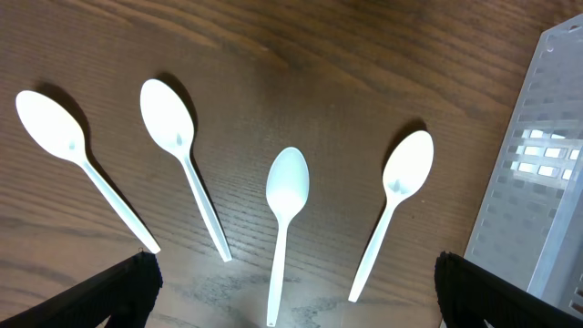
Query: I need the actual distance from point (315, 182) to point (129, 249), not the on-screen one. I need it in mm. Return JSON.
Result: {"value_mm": 180}
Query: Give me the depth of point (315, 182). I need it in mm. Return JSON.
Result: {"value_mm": 264}
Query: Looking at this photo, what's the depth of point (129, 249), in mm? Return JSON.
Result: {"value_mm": 268}
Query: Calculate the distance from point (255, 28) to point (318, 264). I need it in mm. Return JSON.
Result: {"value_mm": 216}
